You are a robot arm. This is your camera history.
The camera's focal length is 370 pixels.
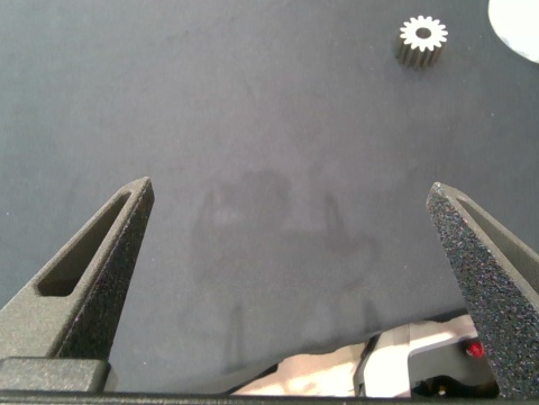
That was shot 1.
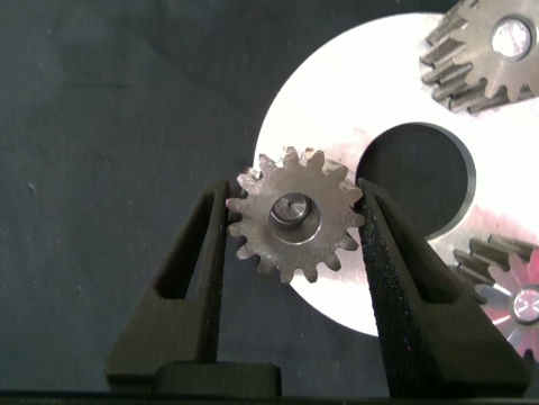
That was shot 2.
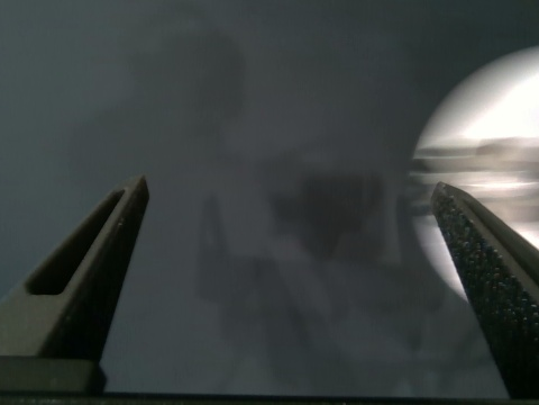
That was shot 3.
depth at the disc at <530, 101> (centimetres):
19.0
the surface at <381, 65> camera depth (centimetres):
20.0
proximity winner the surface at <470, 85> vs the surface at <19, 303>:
surface at <19, 303>
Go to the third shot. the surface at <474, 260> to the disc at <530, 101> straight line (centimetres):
13.5
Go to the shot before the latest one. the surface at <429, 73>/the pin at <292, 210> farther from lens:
surface at <429, 73>
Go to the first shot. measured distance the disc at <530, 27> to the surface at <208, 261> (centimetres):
38.0
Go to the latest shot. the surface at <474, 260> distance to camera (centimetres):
10.2
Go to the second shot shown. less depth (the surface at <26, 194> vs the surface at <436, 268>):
surface at <436, 268>
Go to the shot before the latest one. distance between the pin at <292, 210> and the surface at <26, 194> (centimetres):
13.2
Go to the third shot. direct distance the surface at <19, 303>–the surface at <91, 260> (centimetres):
1.7
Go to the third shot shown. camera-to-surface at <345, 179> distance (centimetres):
20.4
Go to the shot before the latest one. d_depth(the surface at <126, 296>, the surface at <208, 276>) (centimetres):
9.2
